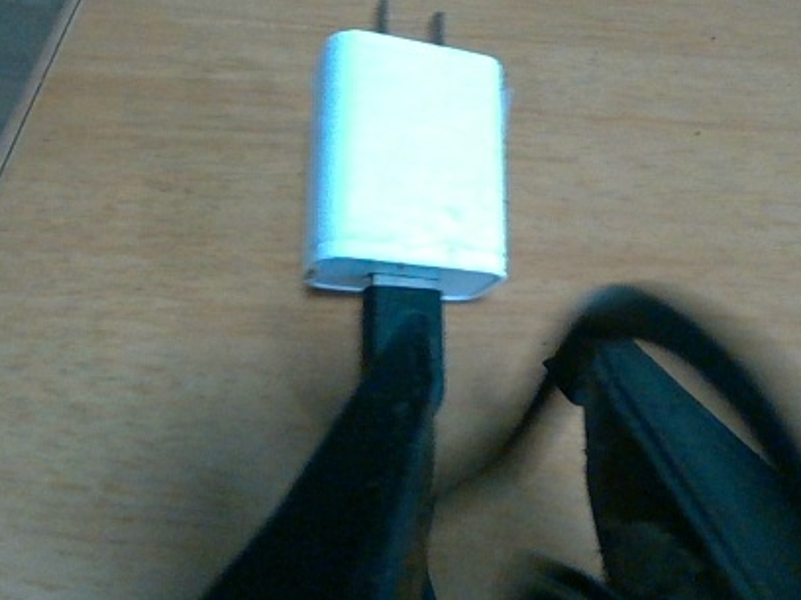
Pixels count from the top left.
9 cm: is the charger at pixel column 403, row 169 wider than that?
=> No.
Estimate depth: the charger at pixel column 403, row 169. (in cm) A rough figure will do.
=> The charger at pixel column 403, row 169 appears at a camera distance of 16 cm.
